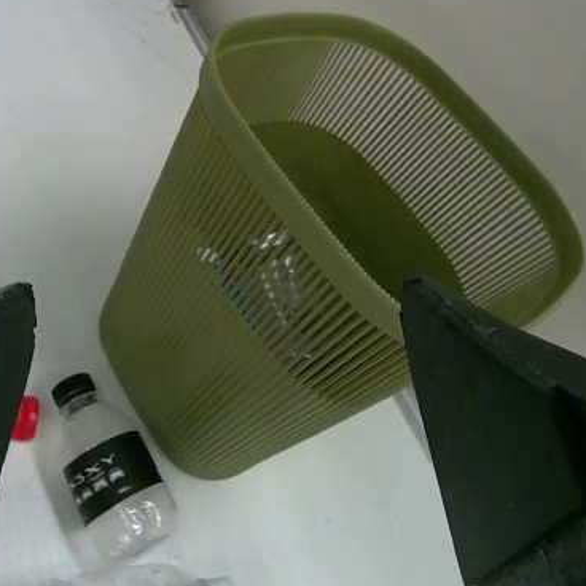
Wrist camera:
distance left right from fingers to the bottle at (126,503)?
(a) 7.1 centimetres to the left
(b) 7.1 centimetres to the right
(a)
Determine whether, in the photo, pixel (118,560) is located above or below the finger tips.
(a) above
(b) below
(b)
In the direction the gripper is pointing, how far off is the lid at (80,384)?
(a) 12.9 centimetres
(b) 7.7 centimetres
(a)
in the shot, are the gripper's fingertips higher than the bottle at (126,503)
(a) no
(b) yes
(b)
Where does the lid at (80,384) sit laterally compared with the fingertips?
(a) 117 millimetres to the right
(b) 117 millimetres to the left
(b)
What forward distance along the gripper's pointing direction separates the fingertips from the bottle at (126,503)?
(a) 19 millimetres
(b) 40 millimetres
(b)
